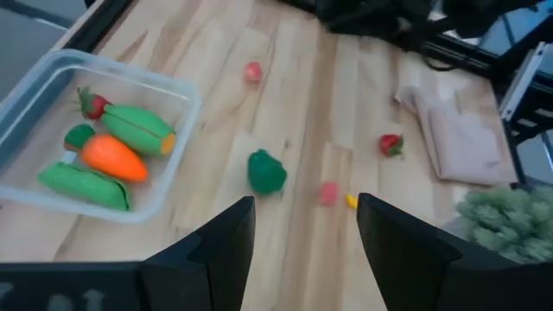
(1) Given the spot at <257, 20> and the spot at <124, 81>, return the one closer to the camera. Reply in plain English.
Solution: The spot at <124, 81> is the nearer one.
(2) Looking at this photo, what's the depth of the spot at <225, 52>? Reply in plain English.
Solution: The spot at <225, 52> sits about 460 mm away.
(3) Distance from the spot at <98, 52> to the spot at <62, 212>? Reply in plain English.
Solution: Roughly 236 mm.
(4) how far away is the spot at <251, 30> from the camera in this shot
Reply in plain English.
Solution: Close to 501 mm.
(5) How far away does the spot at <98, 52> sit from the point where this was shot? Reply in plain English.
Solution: The depth is 397 mm.
